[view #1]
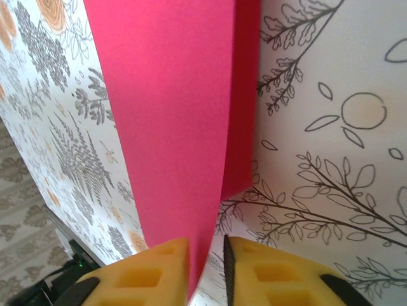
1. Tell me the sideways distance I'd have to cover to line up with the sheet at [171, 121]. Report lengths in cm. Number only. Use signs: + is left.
1.4
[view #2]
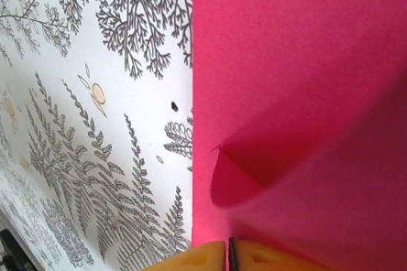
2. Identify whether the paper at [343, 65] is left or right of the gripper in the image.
right
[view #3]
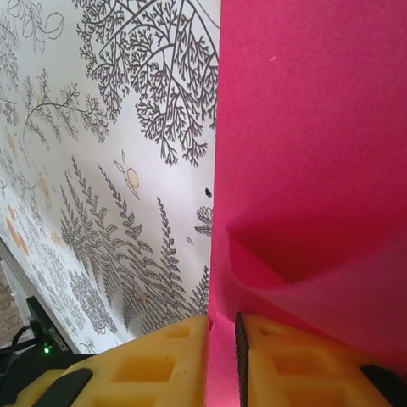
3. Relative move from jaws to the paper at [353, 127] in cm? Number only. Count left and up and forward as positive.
(-2.1, 6.0, -1.5)
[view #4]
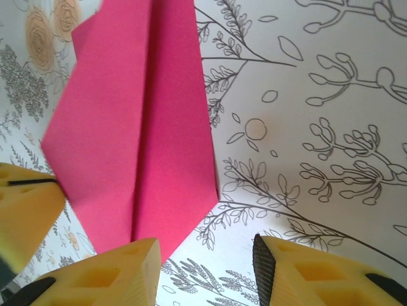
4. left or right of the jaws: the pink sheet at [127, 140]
left
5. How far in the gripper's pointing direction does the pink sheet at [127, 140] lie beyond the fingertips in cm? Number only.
5.7
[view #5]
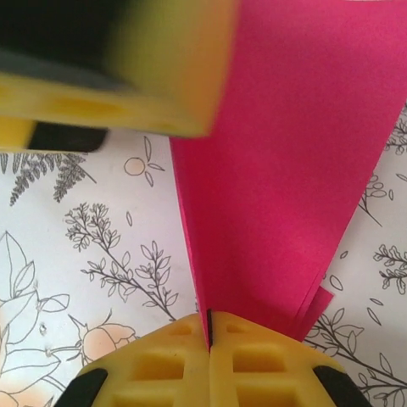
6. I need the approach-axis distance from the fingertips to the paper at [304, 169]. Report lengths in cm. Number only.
4.0
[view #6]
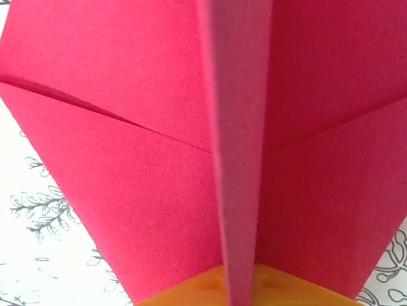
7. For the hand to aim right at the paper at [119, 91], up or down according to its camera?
up
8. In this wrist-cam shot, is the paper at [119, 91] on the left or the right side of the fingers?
left
